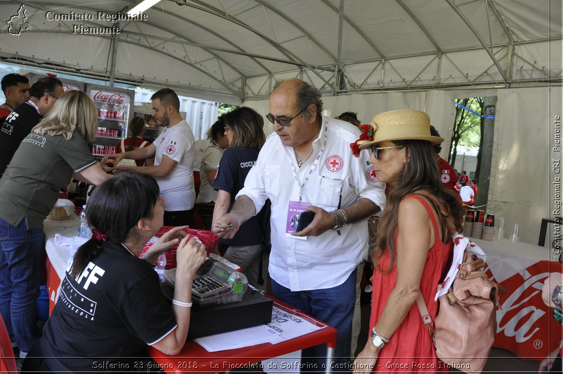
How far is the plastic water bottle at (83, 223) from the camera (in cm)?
279.9
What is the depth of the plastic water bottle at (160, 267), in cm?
197.0
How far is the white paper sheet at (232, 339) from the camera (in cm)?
145.4
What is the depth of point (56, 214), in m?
3.23
